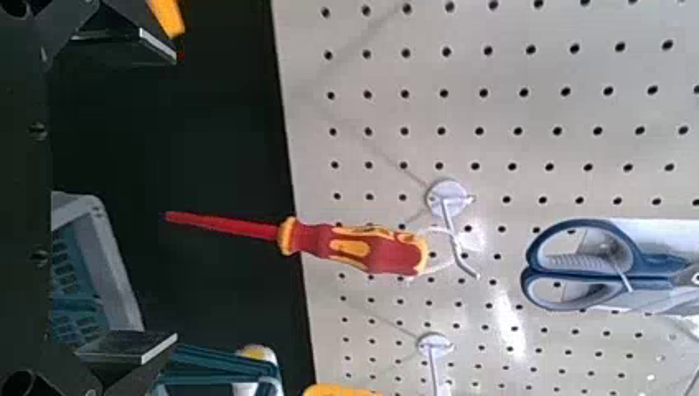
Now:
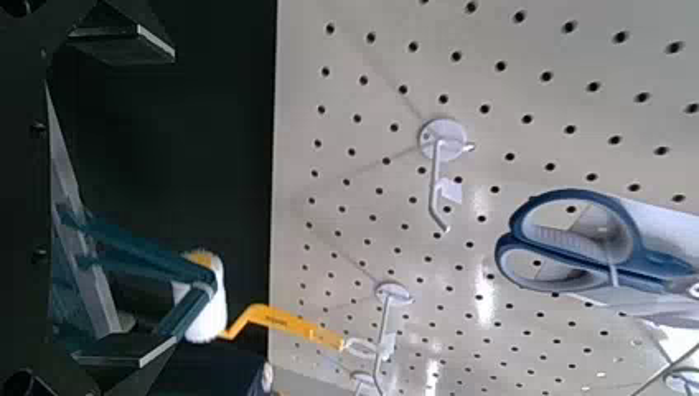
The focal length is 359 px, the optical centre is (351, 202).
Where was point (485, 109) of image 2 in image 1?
[476, 166]
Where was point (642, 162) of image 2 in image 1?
[616, 180]
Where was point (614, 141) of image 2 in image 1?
[588, 168]
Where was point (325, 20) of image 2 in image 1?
[327, 126]
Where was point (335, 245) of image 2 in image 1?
[370, 311]
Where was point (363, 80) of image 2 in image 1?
[368, 164]
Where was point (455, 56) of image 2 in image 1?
[441, 131]
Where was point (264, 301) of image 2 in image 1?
[313, 381]
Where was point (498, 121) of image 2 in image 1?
[489, 173]
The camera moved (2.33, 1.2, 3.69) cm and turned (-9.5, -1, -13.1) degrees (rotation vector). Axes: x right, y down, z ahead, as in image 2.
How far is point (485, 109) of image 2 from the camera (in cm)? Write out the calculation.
Match in image 1: (476, 166)
Lens distortion: small
Without the rotation = (476, 166) rotated by (9.5, 1, 13.1) degrees = (498, 136)
Parallax in y = 136 - 109 = 27 px
Pixels from centre = 136 - 202 = -66 px
Depth = (focal length * move down - pixels from centre * move ahead) / parallax = (359 * 1.2 - (-66) * 3.69) / 27 = (430.8 - (-243.54)) / 27 = 674.34 / 27 = 25.0 cm
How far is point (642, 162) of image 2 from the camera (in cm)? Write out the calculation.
Match in image 1: (616, 180)
Lens distortion: small
Without the rotation = (616, 180) rotated by (9.5, 1, 13.1) degrees = (633, 183)
Parallax in y = 183 - 162 = 21 px
Pixels from centre = 183 - 202 = -19 px
Depth = (focal length * move down - pixels from centre * move ahead) / parallax = (359 * 1.2 - (-19) * 3.69) / 21 = (430.8 - (-70.11)) / 21 = 500.91 / 21 = 23.9 cm
